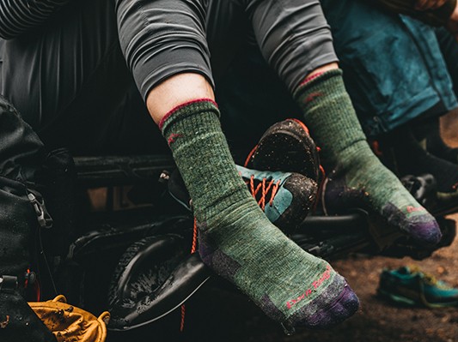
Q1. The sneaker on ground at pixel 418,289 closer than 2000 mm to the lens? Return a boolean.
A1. false

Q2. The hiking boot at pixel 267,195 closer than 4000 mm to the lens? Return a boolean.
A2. true

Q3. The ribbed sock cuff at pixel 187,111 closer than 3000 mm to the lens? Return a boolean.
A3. true

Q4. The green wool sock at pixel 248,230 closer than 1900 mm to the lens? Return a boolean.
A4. true

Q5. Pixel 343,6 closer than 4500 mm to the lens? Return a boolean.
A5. true

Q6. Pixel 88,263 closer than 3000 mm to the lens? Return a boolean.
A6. true

